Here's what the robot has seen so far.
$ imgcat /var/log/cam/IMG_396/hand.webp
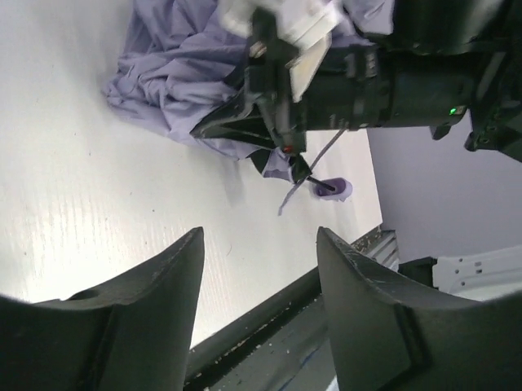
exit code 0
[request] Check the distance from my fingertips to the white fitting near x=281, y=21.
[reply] 9.5 centimetres.
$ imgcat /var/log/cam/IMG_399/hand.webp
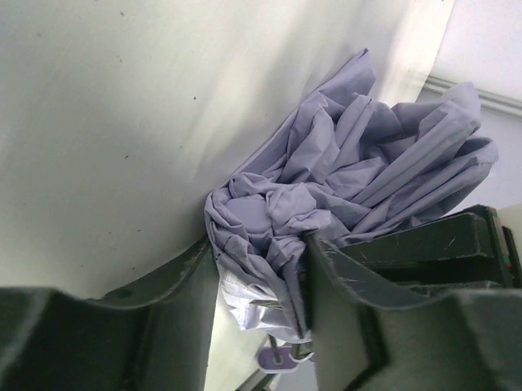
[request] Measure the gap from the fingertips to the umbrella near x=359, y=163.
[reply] 9.0 centimetres, roughly.
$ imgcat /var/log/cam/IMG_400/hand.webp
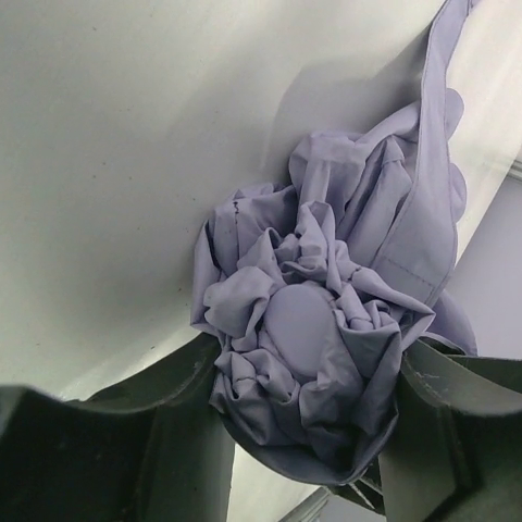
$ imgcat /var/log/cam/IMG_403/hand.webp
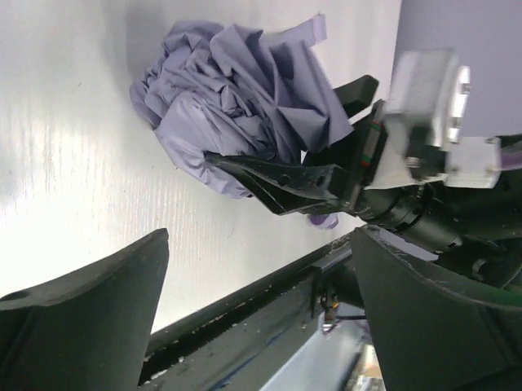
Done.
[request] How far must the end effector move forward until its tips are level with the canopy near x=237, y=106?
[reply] 9.6 centimetres along the approach axis.
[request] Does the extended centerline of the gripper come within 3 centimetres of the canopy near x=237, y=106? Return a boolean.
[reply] True
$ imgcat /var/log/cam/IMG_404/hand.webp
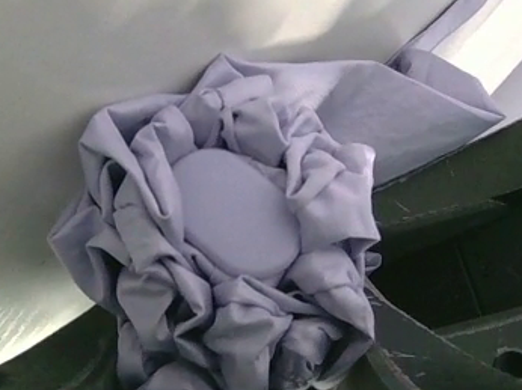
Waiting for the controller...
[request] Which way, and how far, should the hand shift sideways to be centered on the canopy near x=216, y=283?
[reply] Approximately 0.4 centimetres to the left.
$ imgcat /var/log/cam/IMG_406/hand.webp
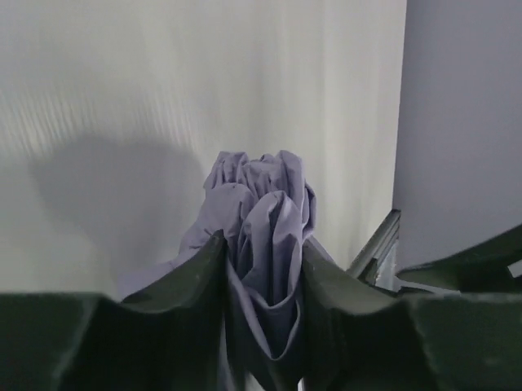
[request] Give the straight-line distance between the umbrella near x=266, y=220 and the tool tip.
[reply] 3.2 centimetres in a straight line.
